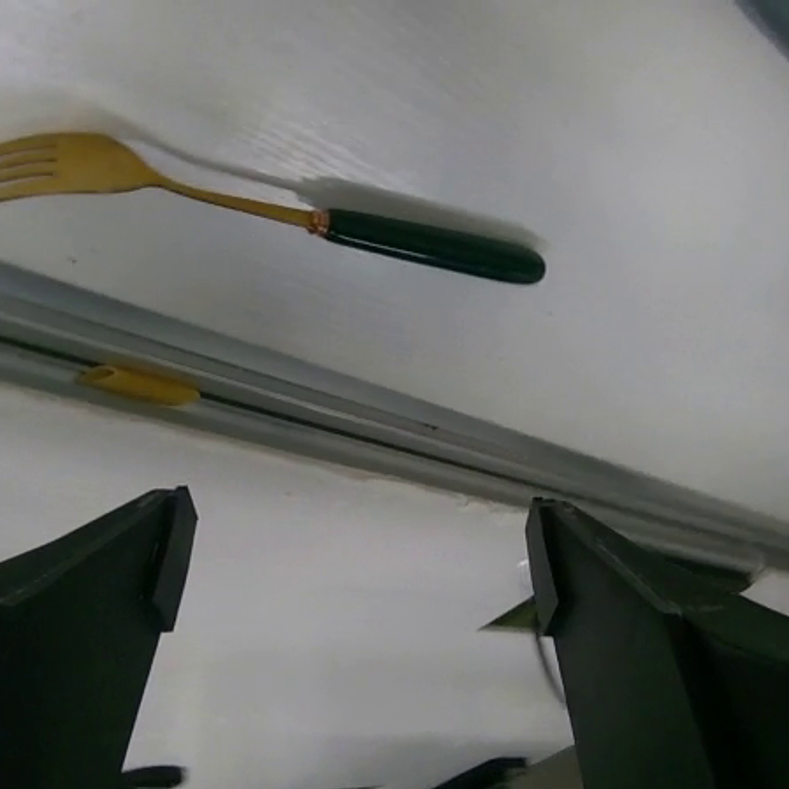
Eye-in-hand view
**Question:** How far should you strafe to line up with the gold fork in inches? Format: JSON Use signs: + is right.
**Answer:** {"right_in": -3.1}

**Question:** How far forward must the end effector still travel before its fingertips draw even with the gold fork in inches? Format: JSON
**Answer:** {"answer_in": 3.5}

